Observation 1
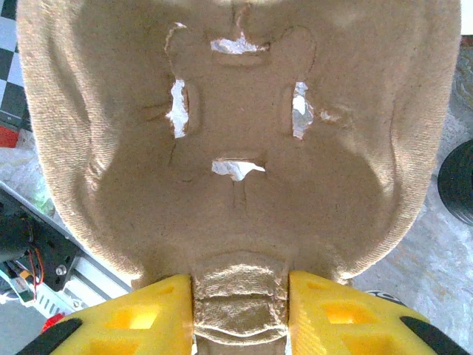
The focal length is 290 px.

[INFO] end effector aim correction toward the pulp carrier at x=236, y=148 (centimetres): left by 0; up by 4
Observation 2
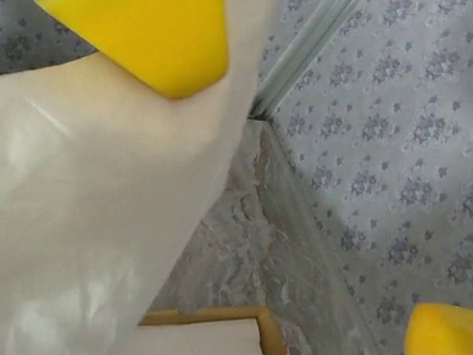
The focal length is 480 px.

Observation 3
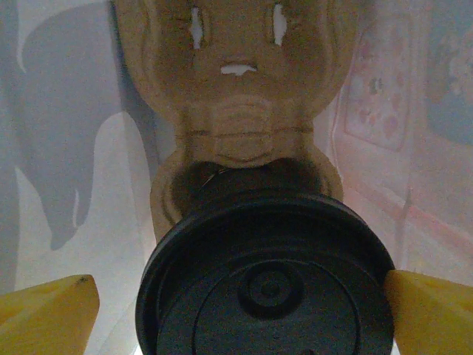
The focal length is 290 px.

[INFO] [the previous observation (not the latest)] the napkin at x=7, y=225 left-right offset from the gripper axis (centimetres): left by 3
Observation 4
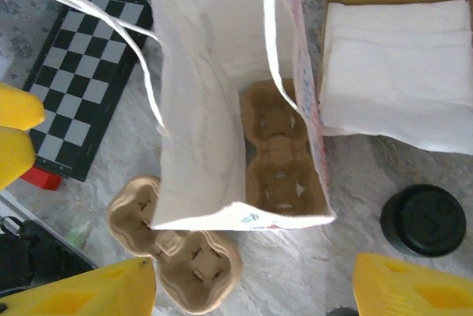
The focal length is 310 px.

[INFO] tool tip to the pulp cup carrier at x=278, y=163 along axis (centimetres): 32
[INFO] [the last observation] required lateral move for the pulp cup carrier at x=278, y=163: right
